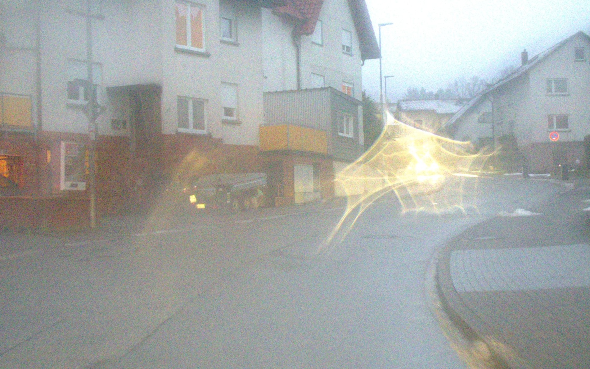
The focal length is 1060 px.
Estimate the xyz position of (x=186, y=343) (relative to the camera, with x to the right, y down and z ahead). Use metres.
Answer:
(-0.90, 1.31, 8.83)

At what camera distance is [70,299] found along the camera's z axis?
11.6 m

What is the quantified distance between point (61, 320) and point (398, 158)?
3836cm

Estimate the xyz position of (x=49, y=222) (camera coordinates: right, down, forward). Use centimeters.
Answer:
(-507, 78, 2191)

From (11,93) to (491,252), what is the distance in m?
19.5

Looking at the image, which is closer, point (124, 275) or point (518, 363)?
point (518, 363)

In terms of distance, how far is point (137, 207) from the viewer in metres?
30.9

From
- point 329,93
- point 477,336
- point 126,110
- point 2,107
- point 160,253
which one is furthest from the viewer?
point 329,93

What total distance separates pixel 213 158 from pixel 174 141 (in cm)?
187

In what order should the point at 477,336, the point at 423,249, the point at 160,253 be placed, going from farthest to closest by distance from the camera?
the point at 423,249 > the point at 160,253 > the point at 477,336

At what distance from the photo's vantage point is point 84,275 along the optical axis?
1394 centimetres

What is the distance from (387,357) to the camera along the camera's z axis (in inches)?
332

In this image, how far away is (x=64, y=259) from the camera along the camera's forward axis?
15.8 metres

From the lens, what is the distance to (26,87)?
30.9 metres

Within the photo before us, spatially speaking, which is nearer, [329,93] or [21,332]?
[21,332]

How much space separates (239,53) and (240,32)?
0.90m

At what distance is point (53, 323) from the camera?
9877 millimetres

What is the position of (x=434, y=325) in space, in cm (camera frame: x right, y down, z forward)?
(130, 131, 993)

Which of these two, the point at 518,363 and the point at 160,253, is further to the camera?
the point at 160,253

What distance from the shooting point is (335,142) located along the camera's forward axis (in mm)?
42496

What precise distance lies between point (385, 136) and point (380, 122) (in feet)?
5.48

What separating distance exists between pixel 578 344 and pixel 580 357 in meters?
0.48

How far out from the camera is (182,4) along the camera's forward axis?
1316 inches
